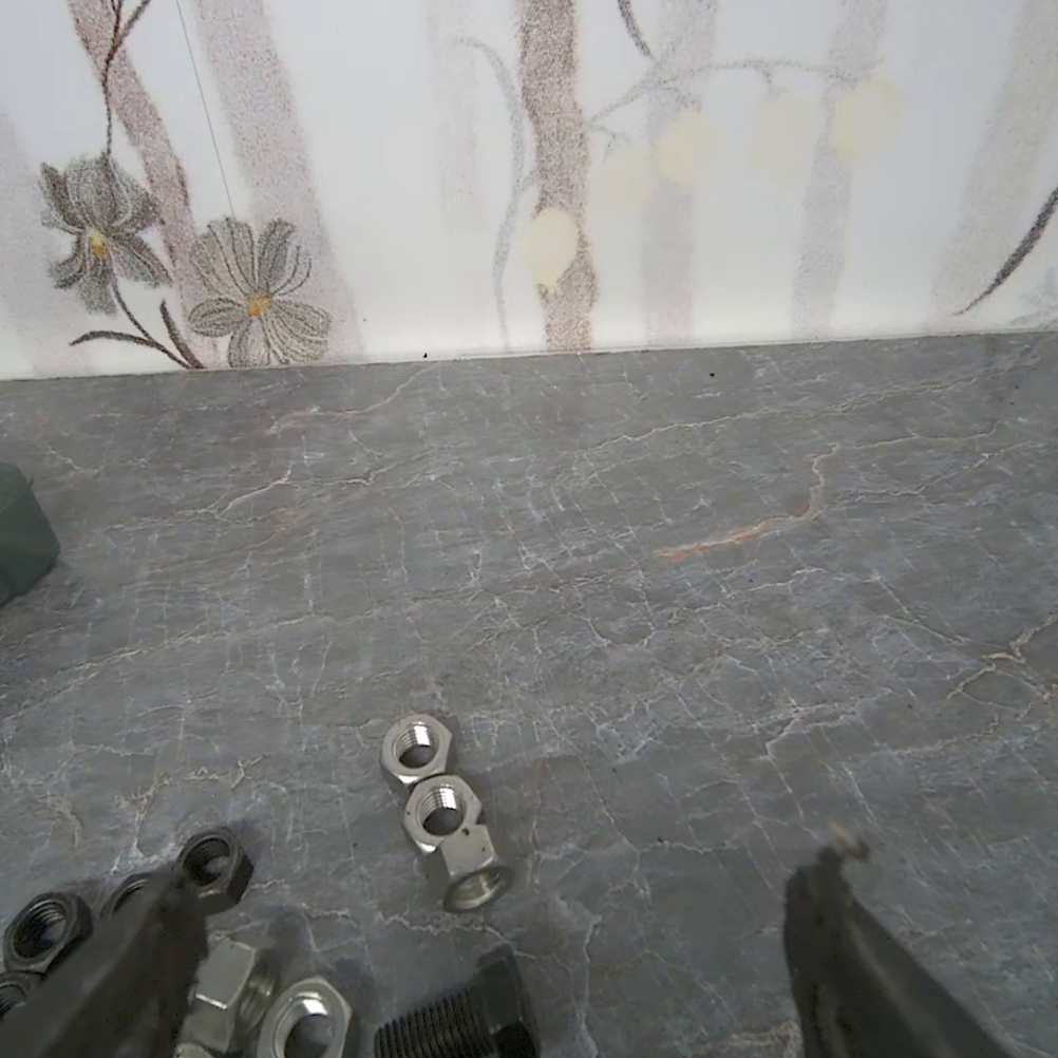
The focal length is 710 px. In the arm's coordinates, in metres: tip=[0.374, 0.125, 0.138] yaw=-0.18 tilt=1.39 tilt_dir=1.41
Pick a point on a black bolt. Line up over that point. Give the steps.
Black bolt: pixel (473, 1022)
Going straight down, the gripper lands: below the image
Offset right in the image ≈ -0.014 m
Offset up in the image ≈ 0.028 m
Image right, in the arm's axes = (cos(yaw), sin(yaw)) = (cos(-0.18), sin(-0.18)) = (0.984, -0.179)
Image up, in the arm's axes = (-sin(yaw), cos(yaw)) = (0.179, 0.984)
Move = offset right · image right + offset up · image up = -0.014 · (0.984, -0.179) + 0.028 · (0.179, 0.984) = (-0.009, 0.030) m
Target = tip + move = (0.374, 0.125) + (-0.009, 0.030) = (0.365, 0.155) m
Length of the move = √((-0.009)² + 0.030²) = 0.031 m
Lined up before the move (within 0.02 m)? 0.031 ≥ 0.02, so no
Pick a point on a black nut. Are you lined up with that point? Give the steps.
Black nut: pixel (213, 860)
Going straight down, the gripper lands: below the image
Offset right in the image ≈ -0.104 m
Offset up in the image ≈ 0.080 m
Image right, in the arm's axes = (cos(yaw), sin(yaw)) = (cos(-0.18), sin(-0.18)) = (0.984, -0.179)
Image up, in the arm's axes = (-sin(yaw), cos(yaw)) = (0.179, 0.984)
Move = offset right · image right + offset up · image up = -0.104 · (0.984, -0.179) + 0.080 · (0.179, 0.984) = (-0.088, 0.097) m
Target = tip + move = (0.374, 0.125) + (-0.088, 0.097) = (0.286, 0.222) m
Length of the move = √((-0.088)² + 0.097²) = 0.131 m
Lined up (within 0.02 m)? 0.131 ≥ 0.02, so no
